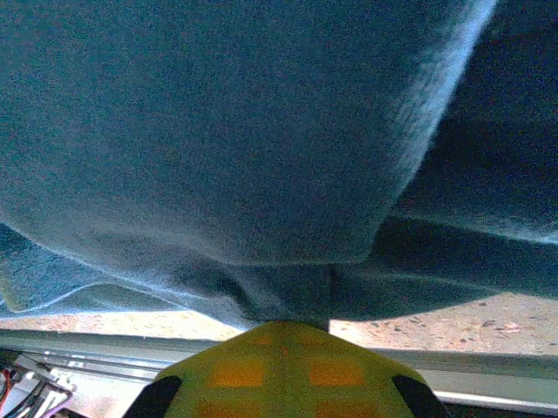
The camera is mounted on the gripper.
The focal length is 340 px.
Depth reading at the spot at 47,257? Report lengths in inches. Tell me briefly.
4.4 inches from the camera.
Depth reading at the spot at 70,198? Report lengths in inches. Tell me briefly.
2.9 inches from the camera.
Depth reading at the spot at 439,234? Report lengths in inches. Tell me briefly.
2.7 inches from the camera.
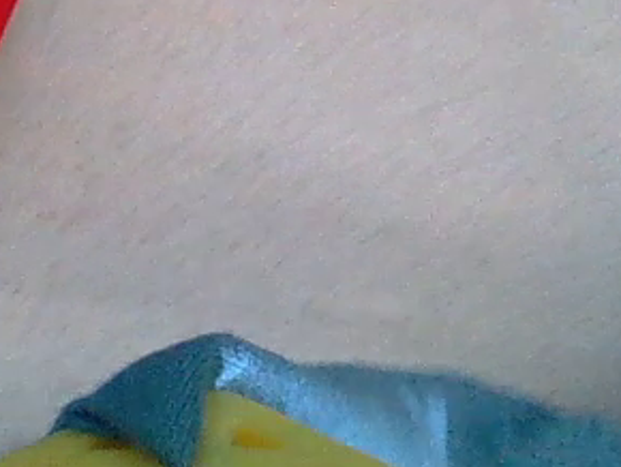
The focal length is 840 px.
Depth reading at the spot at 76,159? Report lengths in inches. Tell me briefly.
16.0 inches from the camera.
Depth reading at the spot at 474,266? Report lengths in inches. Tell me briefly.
19.8 inches from the camera.
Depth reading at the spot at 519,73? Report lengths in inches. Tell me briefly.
22.2 inches from the camera.
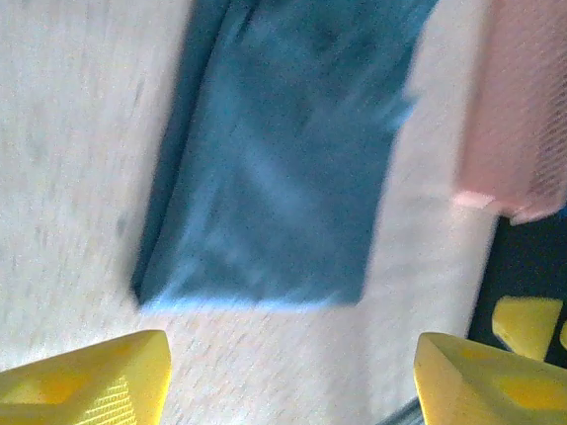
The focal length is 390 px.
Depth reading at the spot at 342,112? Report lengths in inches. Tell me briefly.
12.2 inches from the camera.
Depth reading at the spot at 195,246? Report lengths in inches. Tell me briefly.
8.8 inches from the camera.
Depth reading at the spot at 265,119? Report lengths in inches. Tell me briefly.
9.7 inches from the camera.
